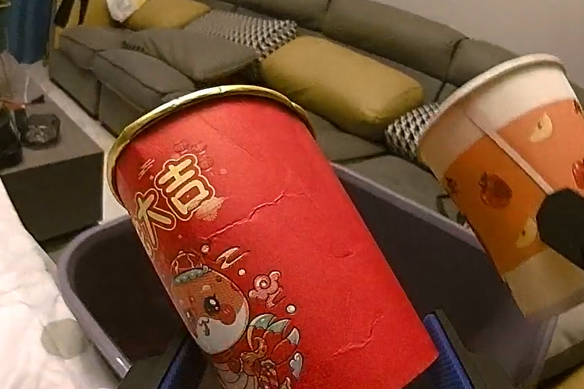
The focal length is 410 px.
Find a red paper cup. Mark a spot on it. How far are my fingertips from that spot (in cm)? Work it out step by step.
Where the fingertips would meet: pixel (315, 326), depth ≈ 13.1 cm
Red paper cup: pixel (267, 262), depth ≈ 8.3 cm
Forward = object depth − fingertip depth = 8.3 − 13.1 = -4.8 cm
Right of the fingertips ≈ -0.9 cm
Down from the fingertips ≈ -2.6 cm
Distance = √(forward² + right² + down²) = √((-4.8)² + (-0.9)² + (-2.6)²) = 5.5 cm
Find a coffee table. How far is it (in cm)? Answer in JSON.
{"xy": [44, 147], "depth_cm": 77.5}
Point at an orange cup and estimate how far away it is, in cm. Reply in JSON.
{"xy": [524, 188], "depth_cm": 11.8}
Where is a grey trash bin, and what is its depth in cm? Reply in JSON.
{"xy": [105, 255], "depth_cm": 20.4}
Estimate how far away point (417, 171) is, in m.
1.308
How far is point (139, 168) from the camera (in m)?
0.088
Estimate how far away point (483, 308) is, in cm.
26.8
